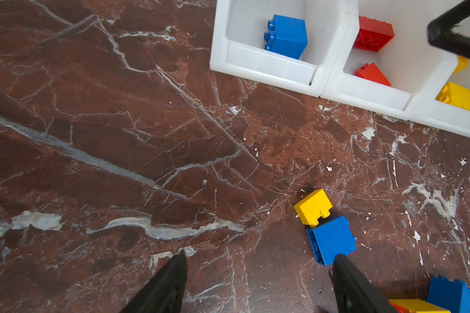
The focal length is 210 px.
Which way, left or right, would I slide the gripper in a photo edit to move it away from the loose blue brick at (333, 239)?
Left
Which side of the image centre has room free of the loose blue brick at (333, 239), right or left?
Left
